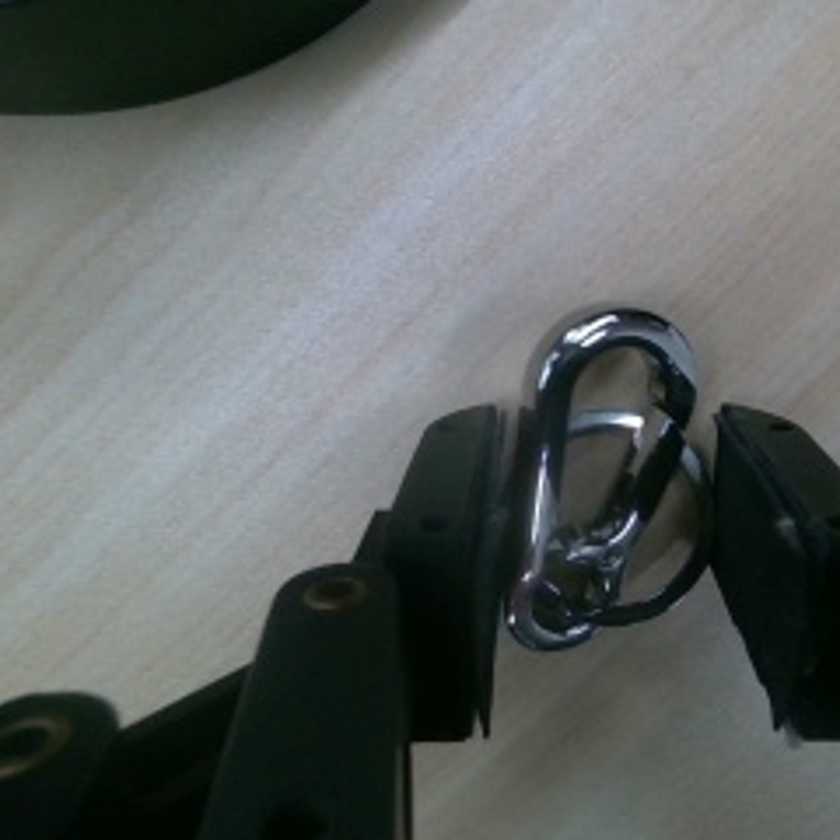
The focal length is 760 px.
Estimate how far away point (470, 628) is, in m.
0.071
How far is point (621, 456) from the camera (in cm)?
9.3
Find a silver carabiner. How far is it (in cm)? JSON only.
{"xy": [565, 603], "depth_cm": 9.0}
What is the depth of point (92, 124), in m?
0.104
